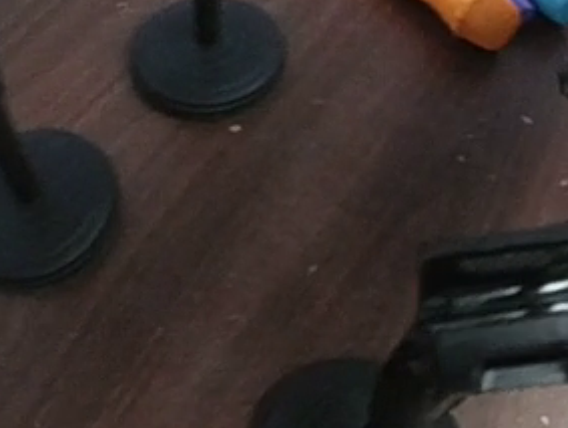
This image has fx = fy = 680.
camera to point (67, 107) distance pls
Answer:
About 45.3 cm from the camera.
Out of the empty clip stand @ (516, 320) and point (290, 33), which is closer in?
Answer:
The closer one is the empty clip stand @ (516, 320).
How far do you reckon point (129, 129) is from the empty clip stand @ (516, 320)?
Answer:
roughly 34.4 cm
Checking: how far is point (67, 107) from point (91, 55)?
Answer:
Best guess: 4.9 cm.
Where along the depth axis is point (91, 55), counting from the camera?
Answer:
I'd estimate 47.8 cm.
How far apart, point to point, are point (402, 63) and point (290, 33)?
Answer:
It comes to 8.7 cm.
